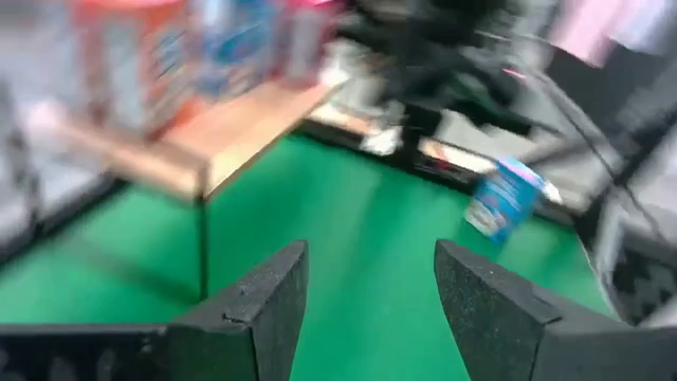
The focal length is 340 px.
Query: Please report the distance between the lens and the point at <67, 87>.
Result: About 30.4 cm
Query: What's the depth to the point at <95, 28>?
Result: About 26.5 cm
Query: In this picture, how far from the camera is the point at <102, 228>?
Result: About 40.7 cm
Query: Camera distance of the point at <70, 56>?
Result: About 28.5 cm
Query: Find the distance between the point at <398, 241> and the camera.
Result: About 51.2 cm
